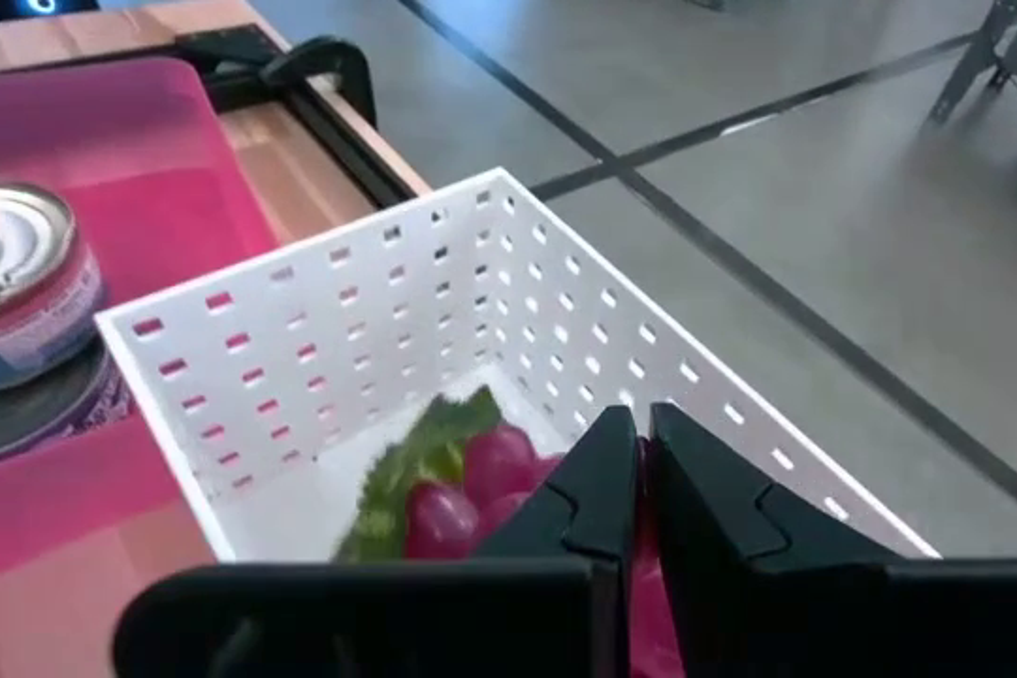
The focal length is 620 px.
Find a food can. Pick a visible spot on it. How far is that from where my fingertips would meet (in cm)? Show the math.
Where the fingertips would meet: pixel (653, 438), depth ≈ 10.9 cm
Food can: pixel (46, 266), depth ≈ 23.1 cm
Forward = object depth - fingertip depth = 23.1 - 10.9 = 12.2 cm
Right of the fingertips ≈ -21.9 cm
Down from the fingertips ≈ -4.4 cm
Total distance = sqrt(forward^2 + right^2 + down^2) = sqrt(12.2^2 + (-21.9)^2 + (-4.4)^2) = 25.5 cm
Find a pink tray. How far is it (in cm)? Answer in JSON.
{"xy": [110, 134], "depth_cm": 36.6}
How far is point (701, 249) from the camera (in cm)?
175.5
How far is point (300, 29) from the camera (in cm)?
228.4
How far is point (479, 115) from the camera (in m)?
2.055
